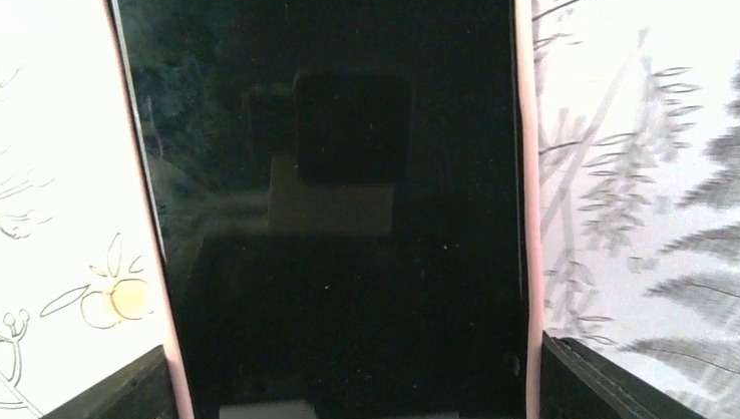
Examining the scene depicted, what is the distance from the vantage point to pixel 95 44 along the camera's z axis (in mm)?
83

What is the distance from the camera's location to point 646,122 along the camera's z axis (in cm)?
10.7

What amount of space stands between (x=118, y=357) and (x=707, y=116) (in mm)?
156

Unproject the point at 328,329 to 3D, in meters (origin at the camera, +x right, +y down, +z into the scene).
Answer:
(-0.008, 0.024, 0.085)

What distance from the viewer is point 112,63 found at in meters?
0.084

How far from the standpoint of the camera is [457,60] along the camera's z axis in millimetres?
81

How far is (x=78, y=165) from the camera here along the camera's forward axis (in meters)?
0.088

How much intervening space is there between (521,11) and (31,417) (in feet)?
0.485

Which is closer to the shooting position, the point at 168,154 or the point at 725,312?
the point at 168,154

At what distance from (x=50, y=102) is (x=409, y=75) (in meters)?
0.072

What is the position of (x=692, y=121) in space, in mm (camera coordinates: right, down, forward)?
(80, -22, 109)

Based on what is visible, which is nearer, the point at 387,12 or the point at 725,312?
the point at 387,12

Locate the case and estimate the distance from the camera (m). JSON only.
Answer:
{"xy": [332, 169], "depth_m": 0.081}

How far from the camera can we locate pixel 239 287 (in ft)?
0.269

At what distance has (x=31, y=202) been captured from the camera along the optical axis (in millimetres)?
89

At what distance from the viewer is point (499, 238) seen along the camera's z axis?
8.7 cm
